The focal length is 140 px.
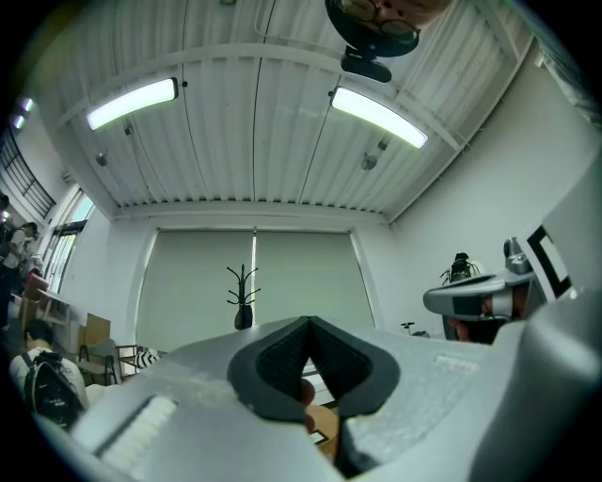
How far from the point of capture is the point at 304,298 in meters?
1.843

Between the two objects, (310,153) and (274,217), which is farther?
(274,217)

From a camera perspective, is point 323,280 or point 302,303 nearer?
point 302,303

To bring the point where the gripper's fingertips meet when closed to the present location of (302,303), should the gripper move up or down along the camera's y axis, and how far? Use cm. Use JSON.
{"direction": "down", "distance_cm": 74.5}

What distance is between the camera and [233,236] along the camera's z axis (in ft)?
6.793

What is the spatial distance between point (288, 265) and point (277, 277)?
227mm

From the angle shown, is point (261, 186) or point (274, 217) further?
point (274, 217)

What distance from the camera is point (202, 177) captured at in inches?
62.05

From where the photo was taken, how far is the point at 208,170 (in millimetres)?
1514

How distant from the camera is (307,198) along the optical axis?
221.9 cm

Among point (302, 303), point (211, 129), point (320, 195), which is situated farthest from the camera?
point (320, 195)

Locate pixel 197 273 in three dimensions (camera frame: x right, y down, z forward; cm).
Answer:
(-146.9, 40.8, 165.9)

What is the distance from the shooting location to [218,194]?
1.888 m

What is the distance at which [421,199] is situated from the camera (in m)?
2.131

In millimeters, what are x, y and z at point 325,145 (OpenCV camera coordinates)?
(255, -1162, 1473)

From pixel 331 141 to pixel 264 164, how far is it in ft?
2.792

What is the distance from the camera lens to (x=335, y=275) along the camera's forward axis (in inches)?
83.73

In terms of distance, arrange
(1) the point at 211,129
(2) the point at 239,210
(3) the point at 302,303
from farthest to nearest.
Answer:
(2) the point at 239,210, (3) the point at 302,303, (1) the point at 211,129

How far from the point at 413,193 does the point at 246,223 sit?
2.899 meters

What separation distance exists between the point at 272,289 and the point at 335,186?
5.742ft

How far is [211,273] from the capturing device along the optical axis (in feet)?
5.623

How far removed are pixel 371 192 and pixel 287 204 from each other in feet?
4.710

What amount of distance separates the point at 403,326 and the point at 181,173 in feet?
12.628

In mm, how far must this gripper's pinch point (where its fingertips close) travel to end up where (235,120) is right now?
1769

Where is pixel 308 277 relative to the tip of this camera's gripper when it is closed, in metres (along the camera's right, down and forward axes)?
(0.060, 0.432, 1.907)

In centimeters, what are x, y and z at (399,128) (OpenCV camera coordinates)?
(92.1, -112.0, 99.7)

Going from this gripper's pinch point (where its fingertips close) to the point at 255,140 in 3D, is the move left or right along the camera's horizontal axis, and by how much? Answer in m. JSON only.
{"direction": "left", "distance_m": 0.547}
